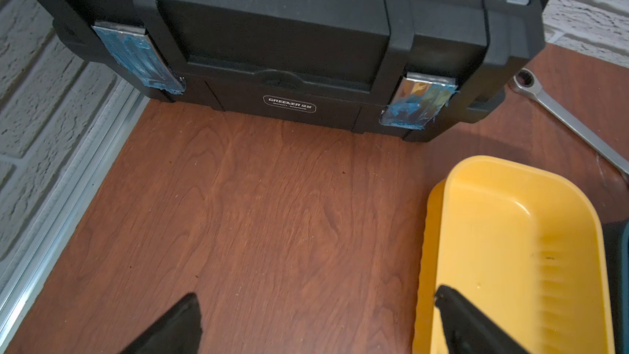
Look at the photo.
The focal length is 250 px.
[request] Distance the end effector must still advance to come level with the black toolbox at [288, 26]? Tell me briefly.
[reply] About 14.0 cm.
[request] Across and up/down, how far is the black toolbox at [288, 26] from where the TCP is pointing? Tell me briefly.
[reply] Roughly 2.7 cm left and 8.5 cm up.
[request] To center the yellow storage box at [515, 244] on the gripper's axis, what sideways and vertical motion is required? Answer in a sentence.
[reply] The gripper should go 23.5 cm right and 14.1 cm down.
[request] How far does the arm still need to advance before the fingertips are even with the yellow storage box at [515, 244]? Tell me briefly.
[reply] Around 16.1 cm to go.
